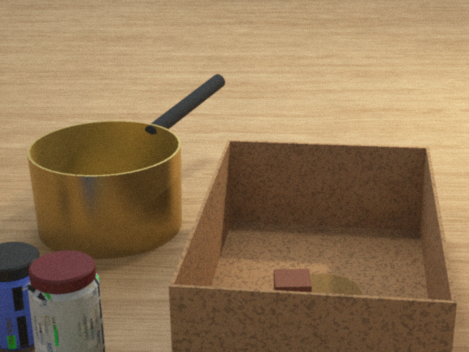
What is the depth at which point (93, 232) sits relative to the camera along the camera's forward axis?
110.0 centimetres

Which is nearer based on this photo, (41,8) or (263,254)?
(263,254)

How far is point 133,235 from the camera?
1.11 m

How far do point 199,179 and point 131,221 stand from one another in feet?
0.85

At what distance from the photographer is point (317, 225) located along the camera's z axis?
3.897 feet

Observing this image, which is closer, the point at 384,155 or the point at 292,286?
the point at 292,286

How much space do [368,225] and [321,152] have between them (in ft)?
0.40

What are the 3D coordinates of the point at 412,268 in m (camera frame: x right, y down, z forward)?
(0.216, 0.113, 1.076)

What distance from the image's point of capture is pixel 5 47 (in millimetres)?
2077

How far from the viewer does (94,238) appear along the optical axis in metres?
1.10

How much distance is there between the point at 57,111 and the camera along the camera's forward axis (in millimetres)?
1647

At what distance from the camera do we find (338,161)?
3.765ft

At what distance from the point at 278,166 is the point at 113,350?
0.35 meters

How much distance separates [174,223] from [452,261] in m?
0.36

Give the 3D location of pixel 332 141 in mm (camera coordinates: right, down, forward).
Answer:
(164, -57, 1482)

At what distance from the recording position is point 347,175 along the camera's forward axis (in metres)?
1.15

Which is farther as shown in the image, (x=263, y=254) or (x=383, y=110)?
(x=383, y=110)
